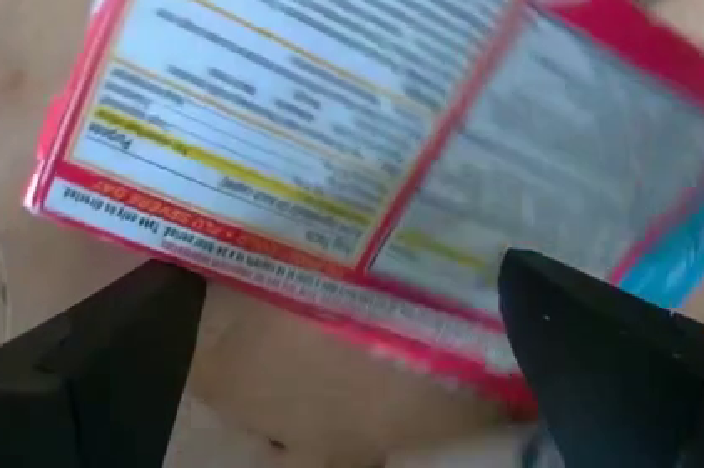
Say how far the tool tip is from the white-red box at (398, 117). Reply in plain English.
Distance from the claw tips to the white-red box at (398, 117) is estimated at 1.4 in.

